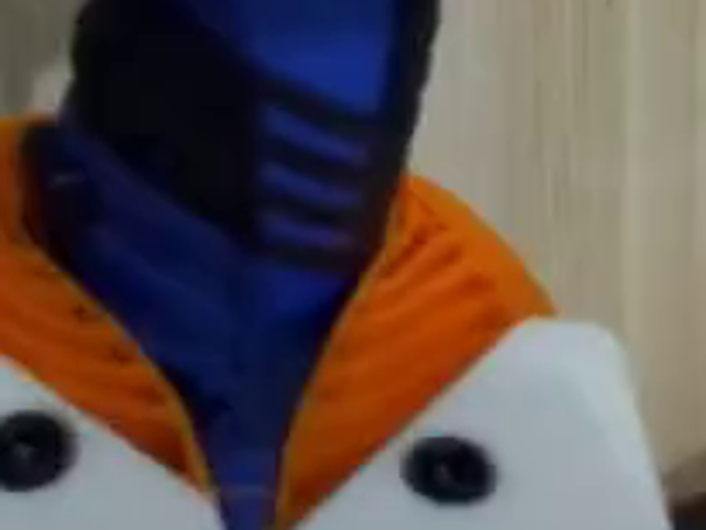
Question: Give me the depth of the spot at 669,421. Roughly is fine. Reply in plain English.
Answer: The distance between the lens and the spot at 669,421 is 57 cm.

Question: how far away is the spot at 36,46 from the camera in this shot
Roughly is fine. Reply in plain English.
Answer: The camera's distance to the spot at 36,46 comes out to 39 cm.

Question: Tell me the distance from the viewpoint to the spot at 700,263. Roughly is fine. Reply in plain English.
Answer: The range from the camera to the spot at 700,263 is 54 cm.

